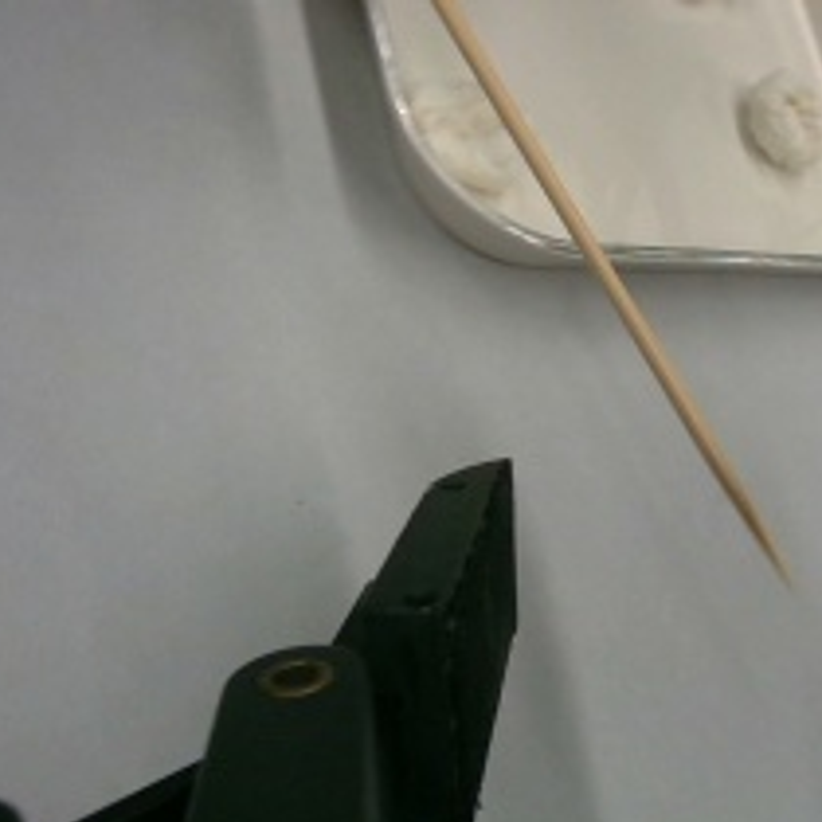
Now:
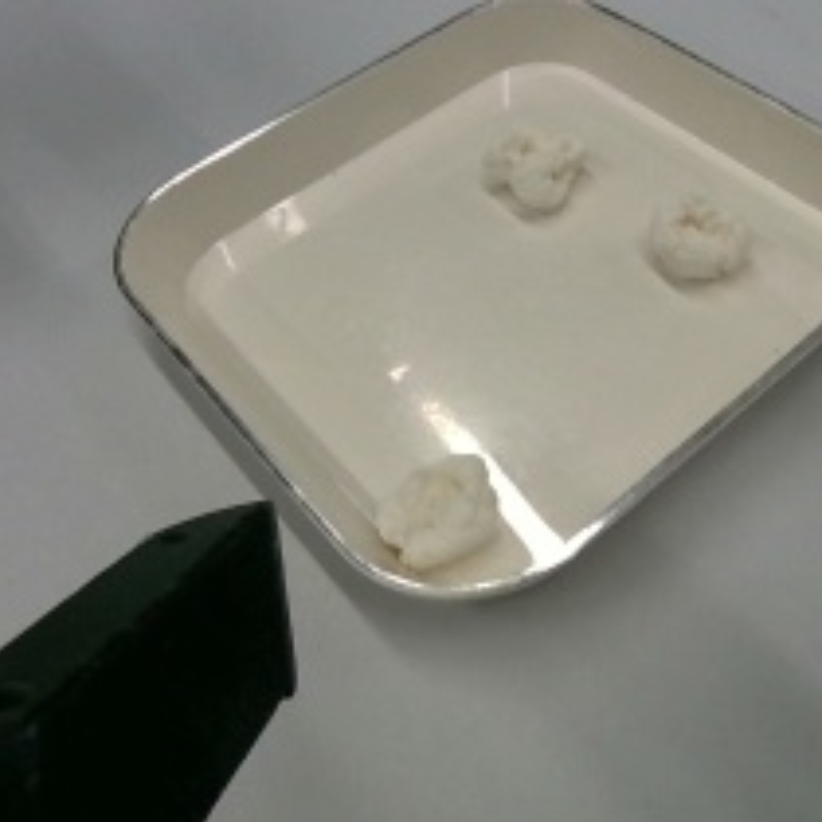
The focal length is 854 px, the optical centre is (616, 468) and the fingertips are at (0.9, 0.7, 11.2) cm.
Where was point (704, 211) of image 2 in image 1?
[808, 107]
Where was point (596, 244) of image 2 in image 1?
[707, 54]
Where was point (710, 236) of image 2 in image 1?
[801, 128]
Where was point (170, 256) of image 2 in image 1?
out of view
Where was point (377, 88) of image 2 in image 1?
out of view
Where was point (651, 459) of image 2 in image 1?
[653, 245]
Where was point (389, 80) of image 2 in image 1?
out of view
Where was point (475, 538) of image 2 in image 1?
[496, 180]
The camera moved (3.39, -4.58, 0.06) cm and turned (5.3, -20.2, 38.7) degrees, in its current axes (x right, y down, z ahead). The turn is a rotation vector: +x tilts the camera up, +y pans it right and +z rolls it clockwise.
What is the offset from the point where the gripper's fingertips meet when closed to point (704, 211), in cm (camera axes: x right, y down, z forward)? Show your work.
In image 1: (808, 107)
Lens distortion: small
With the camera's turn undone = (808, 107) rotated by (-5.3, 20.2, -38.7) degrees = (848, 21)
Parallax in y = 21 - 211 = -190 px
Pixels from centre = 21 - 468 = -447 px
Depth = (focal length * move down - pixels from centre * move ahead) / parallax = (854 * (-4.58) - (-447) * 0.06) / (-190) = (-3911.32 - (-26.82)) / (-190) = -3884.5 / (-190) = 20.4 cm
Right of the camera = (x - centre x) * depth / focal length = (704 - 616) * 20.4 / 854 = 2.1 cm
Down from the camera = (y - centre y) * depth / focal length = (211 - 468) * 20.4 / 854 = -6.1 cm
From the fingertips = (right, down, depth) - fingertips = (2.1, -6.1, 20.4) - (0.9, 0.7, 11.2) = (1.2, -6.8, 9.2) cm
Would closing now pinch that exact spot? no
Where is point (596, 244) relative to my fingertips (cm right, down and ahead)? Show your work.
In image 1: (707, 54)
Lens distortion: small
With the camera's turn undone = (707, 54) rotated by (-5.3, 20.2, -38.7) degrees = (733, 64)
Parallax in y = 64 - 244 = -180 px
Pixels from centre = 64 - 468 = -404 px
Depth = (focal length * move down - pixels from centre * move ahead) / parallax = (854 * (-4.58) - (-404) * 0.06) / (-180) = (-3911.32 - (-24.24)) / (-180) = -3887.08 / (-180) = 21.6 cm
Right of the camera = (x - centre x) * depth / focal length = (596 - 616) * 21.6 / 854 = -0.5 cm
Down from the camera = (y - centre y) * depth / focal length = (244 - 468) * 21.6 / 854 = -5.7 cm
From the fingertips = (right, down, depth) - fingertips = (-0.5, -5.7, 21.6) - (0.9, 0.7, 11.2) = (-1.4, -6.4, 10.4) cm
Would closing now pinch that exact spot? no
